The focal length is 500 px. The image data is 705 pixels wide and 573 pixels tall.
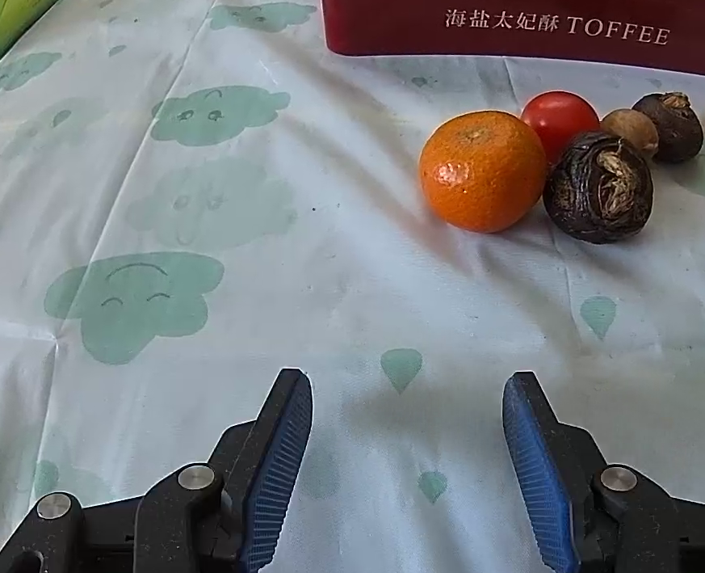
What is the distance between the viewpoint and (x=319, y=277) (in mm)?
159

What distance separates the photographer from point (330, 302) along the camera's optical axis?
6.04 inches

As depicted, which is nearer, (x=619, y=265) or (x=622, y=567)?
(x=622, y=567)

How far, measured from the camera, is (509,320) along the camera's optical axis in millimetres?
144

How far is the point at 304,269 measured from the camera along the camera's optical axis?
0.161 meters

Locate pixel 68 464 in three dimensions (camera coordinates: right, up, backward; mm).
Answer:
(-89, -56, -129)

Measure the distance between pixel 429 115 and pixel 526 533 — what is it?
6.39 inches

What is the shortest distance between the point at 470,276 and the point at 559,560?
99 mm

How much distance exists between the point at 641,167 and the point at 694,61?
0.453 ft

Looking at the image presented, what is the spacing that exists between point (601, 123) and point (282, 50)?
15.9 centimetres

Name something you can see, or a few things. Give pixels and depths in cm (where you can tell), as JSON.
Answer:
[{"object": "small brown fruit", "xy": [631, 133]}, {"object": "tomato", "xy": [560, 123], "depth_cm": 16.0}, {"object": "red TOFFEE tin", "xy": [531, 31], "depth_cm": 20.5}]

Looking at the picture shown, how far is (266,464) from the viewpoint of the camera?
8.7 centimetres

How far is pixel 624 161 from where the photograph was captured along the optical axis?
0.453 ft

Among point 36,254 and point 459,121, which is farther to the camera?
point 36,254

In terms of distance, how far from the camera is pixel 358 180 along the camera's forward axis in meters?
0.180

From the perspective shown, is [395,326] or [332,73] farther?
[332,73]

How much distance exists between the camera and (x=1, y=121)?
236 mm

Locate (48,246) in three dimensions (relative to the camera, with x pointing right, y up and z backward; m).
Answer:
(-0.126, 0.014, -0.177)
